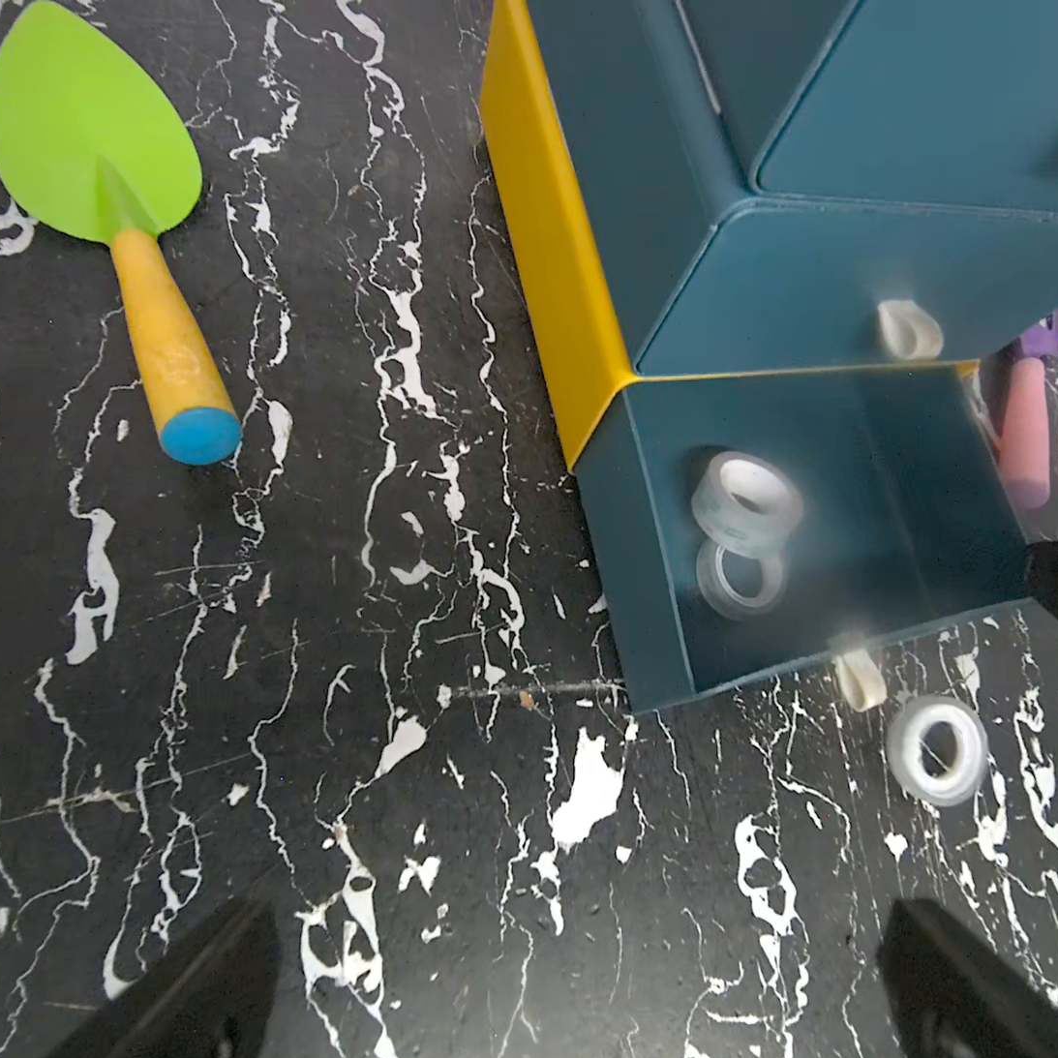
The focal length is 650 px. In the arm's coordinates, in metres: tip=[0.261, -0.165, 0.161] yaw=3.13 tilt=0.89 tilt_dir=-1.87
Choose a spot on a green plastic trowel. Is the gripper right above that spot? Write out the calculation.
Green plastic trowel: at (86, 135)
Spot straight below the gripper: (443, 879)
Offset right in the picture ~ -0.167 m
Offset up in the picture ~ 0.267 m
Picture right, in the arm's axes = (cos(yaw), sin(yaw)) = (cos(3.13), sin(3.13)) = (-1.000, 0.012)
Picture up, in the arm's axes = (-sin(yaw), cos(yaw)) = (-0.012, -1.000)
Move = offset right * picture right + offset up * picture up = -0.167 * (-1.000, 0.012) + 0.267 * (-0.012, -1.000) = (0.164, -0.269) m
Target = tip + move = (0.261, -0.165) + (0.164, -0.269) = (0.425, -0.434) m
Length of the move = sqrt(0.164**2 + (-0.269)**2) = 0.315 m
Lined up (within 0.02 m)? 0.315 >= 0.02, so no
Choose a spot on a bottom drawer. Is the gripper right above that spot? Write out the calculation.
Bottom drawer: at (906, 550)
Spot straight below the gripper: (443, 879)
Offset right in the picture ~ 0.228 m
Offset up in the picture ~ 0.144 m
Picture right, in the arm's axes = (cos(yaw), sin(yaw)) = (cos(3.13), sin(3.13)) = (-1.000, 0.012)
Picture up, in the arm's axes = (-sin(yaw), cos(yaw)) = (-0.012, -1.000)
Move = offset right * picture right + offset up * picture up = 0.228 * (-1.000, 0.012) + 0.144 * (-0.012, -1.000) = (-0.230, -0.141) m
Target = tip + move = (0.261, -0.165) + (-0.230, -0.141) = (0.031, -0.306) m
Length of the move = sqrt((-0.230)**2 + (-0.141)**2) = 0.270 m
Lined up (within 0.02 m)? 0.270 >= 0.02, so no
